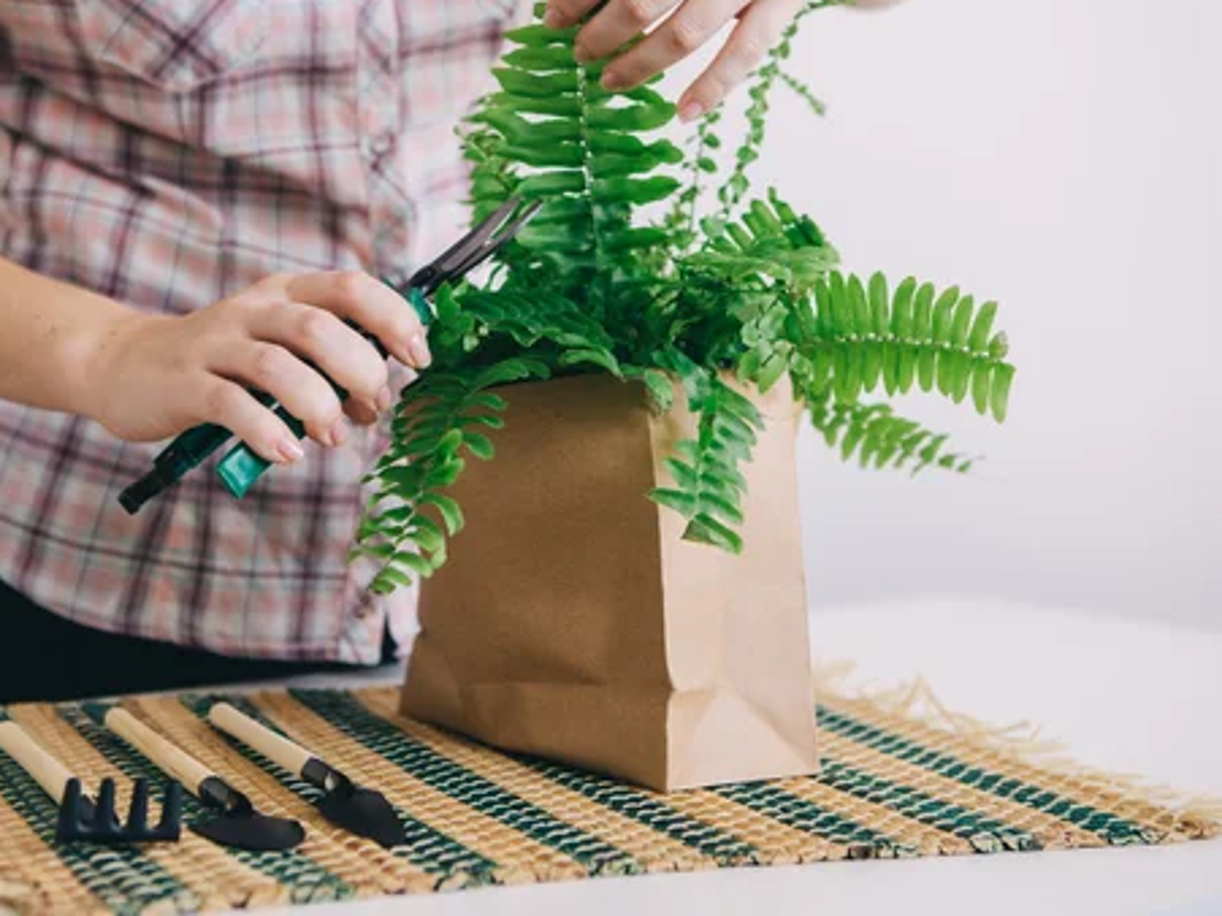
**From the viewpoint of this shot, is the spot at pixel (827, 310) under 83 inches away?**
Yes.

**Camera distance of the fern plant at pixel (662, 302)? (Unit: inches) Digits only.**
39.8

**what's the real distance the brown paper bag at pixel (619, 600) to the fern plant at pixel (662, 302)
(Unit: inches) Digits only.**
5.3

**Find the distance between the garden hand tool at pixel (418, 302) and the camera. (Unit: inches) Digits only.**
39.3

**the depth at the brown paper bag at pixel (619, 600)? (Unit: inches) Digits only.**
39.6

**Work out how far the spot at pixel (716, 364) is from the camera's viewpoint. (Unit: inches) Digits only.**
39.9

